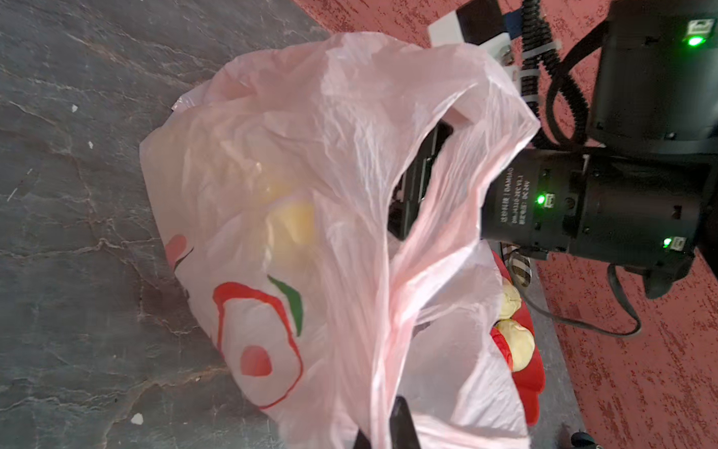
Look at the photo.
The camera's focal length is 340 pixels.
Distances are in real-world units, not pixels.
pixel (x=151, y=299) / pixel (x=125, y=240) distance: 4 cm
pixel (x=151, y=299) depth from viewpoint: 25 cm
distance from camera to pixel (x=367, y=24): 61 cm
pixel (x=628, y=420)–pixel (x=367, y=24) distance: 88 cm
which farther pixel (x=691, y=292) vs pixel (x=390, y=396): pixel (x=691, y=292)
